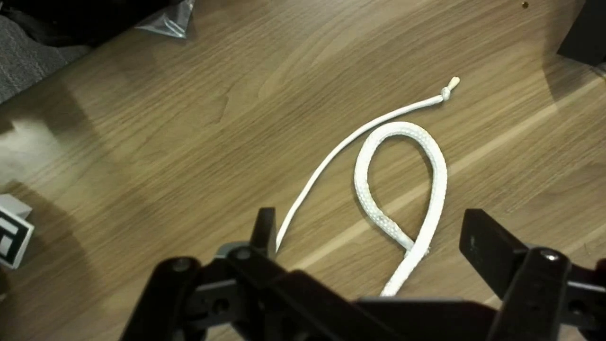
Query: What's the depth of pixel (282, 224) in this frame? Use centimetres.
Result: roughly 36.8 cm
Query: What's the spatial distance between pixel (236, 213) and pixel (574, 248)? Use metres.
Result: roughly 0.397 m
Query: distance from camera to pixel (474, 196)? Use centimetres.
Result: roughly 38.9 cm
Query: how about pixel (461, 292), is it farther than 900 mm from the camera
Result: no
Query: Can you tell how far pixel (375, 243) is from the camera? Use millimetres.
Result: roughly 383 mm
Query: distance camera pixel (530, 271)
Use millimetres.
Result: roughly 100 mm
